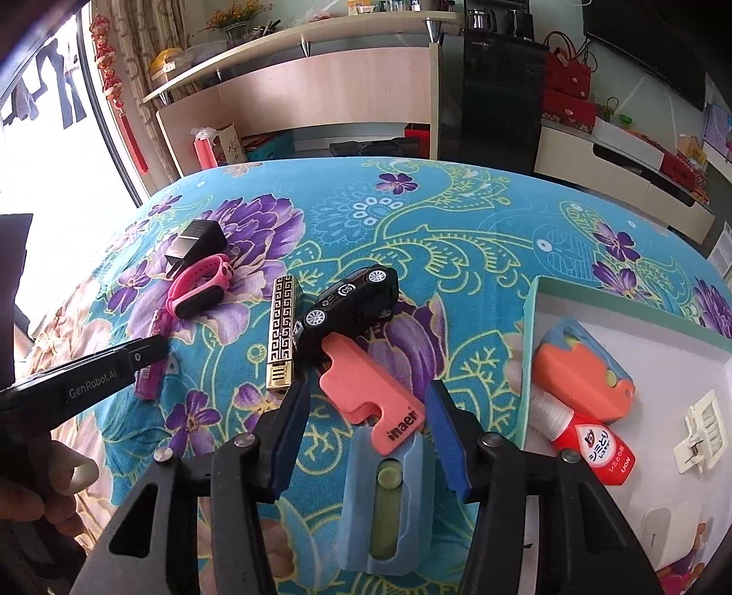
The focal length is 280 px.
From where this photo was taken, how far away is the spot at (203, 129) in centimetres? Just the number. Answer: 96.7
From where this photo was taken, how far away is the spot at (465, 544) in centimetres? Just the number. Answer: 9.2
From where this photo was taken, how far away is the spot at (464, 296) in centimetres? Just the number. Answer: 18.1
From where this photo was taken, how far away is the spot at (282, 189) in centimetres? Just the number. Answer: 29.6
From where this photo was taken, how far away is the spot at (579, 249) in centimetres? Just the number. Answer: 19.5
